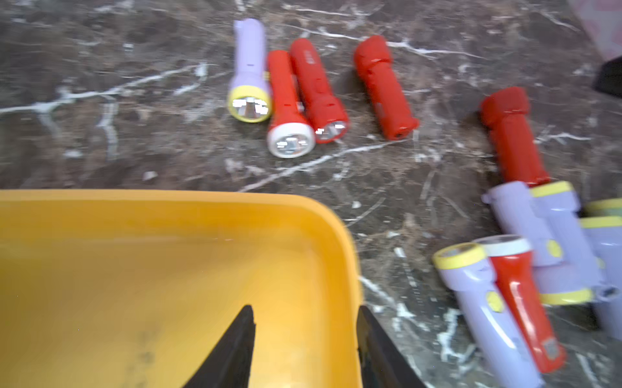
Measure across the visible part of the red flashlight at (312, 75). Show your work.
Actual span ≈ 12.7 cm
Endpoints: (299, 39), (335, 139)
Span in pixels = √((335 - 299)² + (139 - 39)²) = 106 px
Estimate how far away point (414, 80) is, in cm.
32.1
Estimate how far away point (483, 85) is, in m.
0.335
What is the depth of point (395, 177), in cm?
27.0
